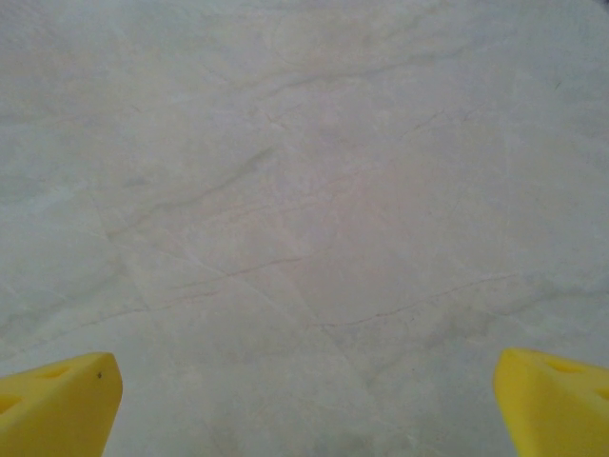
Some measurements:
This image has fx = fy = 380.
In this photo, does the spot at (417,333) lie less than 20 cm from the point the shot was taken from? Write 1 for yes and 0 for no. 1
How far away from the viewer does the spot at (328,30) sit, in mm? 266 mm.
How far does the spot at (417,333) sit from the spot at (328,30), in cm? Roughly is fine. 22 cm.
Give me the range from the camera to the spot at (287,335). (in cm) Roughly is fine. 15 cm.
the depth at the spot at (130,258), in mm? 176 mm.
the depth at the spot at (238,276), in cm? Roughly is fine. 17 cm.
